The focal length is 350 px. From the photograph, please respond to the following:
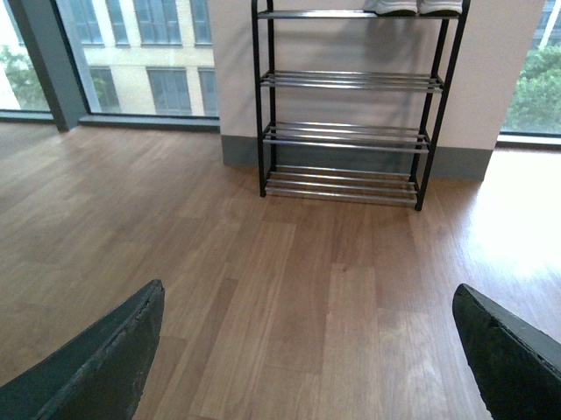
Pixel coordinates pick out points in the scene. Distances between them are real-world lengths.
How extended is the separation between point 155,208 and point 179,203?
0.244ft

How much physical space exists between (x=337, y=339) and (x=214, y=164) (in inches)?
36.14

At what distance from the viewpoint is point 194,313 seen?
0.739 meters

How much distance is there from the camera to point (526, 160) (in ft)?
4.510

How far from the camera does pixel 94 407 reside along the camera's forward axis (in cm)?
6.7

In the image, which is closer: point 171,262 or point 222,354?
point 222,354

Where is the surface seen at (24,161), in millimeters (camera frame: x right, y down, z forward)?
(-1054, -218, 1420)

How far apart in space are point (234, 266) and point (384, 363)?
405mm

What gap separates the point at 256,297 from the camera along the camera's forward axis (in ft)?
2.539

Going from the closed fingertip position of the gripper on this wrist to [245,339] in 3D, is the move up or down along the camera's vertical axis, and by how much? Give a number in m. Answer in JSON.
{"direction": "down", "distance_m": 0.224}

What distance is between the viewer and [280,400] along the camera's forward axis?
584mm

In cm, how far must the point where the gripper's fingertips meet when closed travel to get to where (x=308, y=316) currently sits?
65.7

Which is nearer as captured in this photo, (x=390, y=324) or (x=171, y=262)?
(x=390, y=324)

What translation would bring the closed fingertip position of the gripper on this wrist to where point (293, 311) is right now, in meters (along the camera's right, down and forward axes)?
(0.018, 0.183, 0.641)

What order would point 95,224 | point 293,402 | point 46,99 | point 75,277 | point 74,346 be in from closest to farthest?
point 74,346, point 293,402, point 75,277, point 95,224, point 46,99

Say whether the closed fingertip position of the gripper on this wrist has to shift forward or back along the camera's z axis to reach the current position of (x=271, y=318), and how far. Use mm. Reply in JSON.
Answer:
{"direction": "forward", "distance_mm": 624}

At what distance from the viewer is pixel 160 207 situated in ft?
3.624

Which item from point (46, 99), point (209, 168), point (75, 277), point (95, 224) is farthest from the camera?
point (46, 99)

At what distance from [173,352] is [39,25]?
1.652 meters

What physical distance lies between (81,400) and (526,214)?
125.6 cm

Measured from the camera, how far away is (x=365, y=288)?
0.791 meters

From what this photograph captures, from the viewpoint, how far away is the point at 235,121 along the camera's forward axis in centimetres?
131.2

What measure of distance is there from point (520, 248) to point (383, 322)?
0.482 metres

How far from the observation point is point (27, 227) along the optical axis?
101.9 centimetres

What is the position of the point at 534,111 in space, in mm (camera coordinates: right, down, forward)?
(1059, -430, 1444)

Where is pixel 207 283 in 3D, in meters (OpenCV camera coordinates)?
(-0.171, 0.161, 0.813)

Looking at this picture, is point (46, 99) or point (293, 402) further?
point (46, 99)
